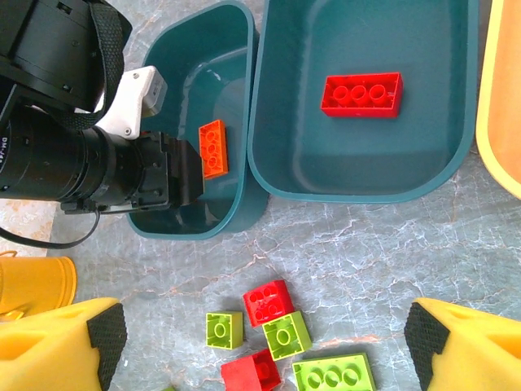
The straight-line distance between the gripper tips and the studded red brick at (361, 94) is 23 cm.
